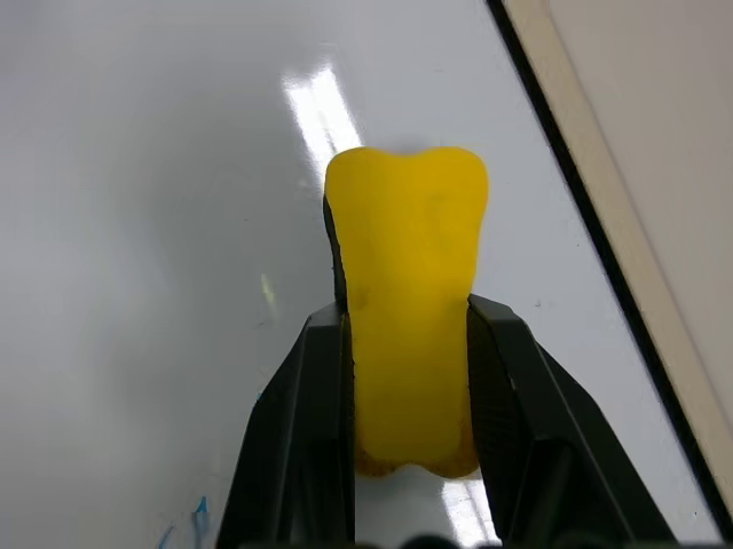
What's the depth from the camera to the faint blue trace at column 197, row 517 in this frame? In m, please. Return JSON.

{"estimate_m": 0.107}

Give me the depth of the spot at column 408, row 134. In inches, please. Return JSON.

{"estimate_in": 4.7}

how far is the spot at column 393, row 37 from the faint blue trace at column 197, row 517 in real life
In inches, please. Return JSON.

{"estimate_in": 5.2}

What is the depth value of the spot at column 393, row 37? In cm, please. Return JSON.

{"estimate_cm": 12.0}

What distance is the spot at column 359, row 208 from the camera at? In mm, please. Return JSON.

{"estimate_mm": 95}

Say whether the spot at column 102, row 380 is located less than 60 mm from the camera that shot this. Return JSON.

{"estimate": false}

